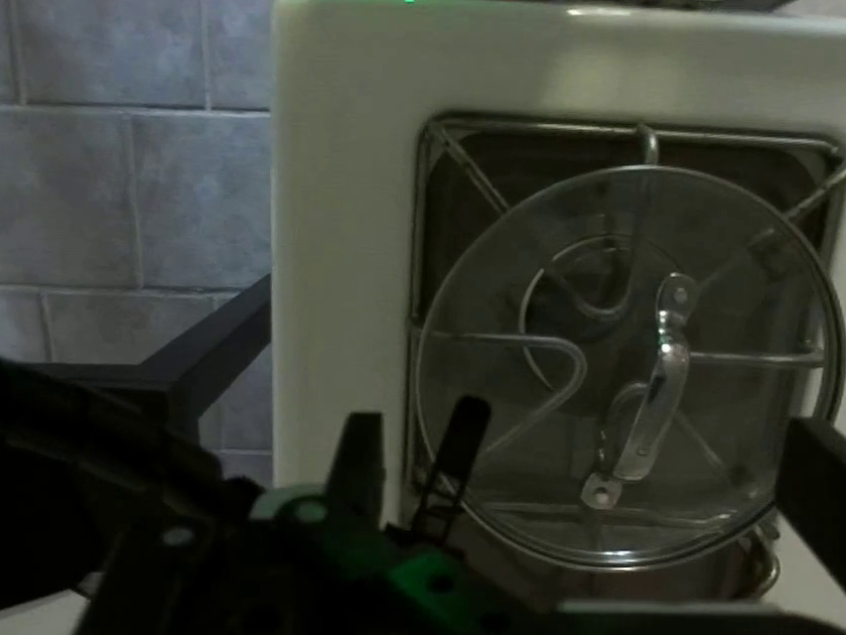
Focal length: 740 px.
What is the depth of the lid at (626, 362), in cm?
38.9
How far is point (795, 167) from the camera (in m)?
0.369
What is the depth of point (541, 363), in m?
0.384
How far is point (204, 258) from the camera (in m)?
1.314
